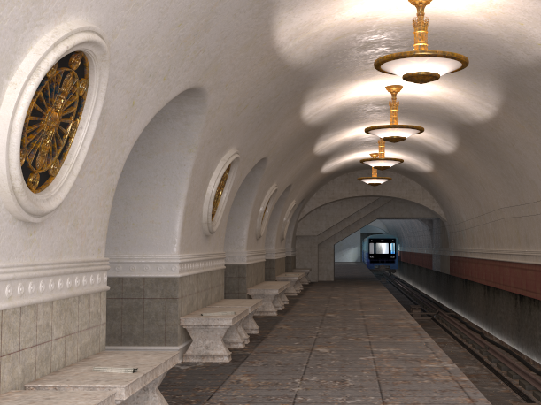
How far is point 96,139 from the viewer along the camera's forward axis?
18.7ft

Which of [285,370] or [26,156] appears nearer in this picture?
[26,156]

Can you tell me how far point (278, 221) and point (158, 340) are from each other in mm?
12055

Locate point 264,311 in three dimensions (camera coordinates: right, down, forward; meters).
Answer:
(-0.11, 2.08, 15.04)

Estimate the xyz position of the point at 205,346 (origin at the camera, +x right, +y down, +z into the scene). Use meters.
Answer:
(-0.74, 1.65, 9.11)

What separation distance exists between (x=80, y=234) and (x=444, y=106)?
9.69 m

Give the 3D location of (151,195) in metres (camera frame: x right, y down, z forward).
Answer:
(-1.35, -0.08, 9.07)

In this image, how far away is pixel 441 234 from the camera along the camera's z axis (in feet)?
99.3

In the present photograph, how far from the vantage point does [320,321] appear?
13.8 m

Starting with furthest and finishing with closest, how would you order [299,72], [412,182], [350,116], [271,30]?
[412,182]
[350,116]
[299,72]
[271,30]

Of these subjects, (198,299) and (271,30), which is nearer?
(271,30)

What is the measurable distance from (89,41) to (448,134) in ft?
42.2

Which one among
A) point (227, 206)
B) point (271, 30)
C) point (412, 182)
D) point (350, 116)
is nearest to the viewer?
point (271, 30)

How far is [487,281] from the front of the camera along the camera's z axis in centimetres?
2026

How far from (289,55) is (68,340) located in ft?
15.6

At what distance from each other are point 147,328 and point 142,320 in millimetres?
104

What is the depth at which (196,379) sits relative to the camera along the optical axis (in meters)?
7.88

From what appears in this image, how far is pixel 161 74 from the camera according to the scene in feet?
21.0

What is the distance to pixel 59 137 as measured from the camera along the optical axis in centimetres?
497

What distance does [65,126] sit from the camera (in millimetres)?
5288

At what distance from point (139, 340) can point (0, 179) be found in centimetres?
504

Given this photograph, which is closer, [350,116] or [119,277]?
[119,277]

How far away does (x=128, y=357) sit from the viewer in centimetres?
588
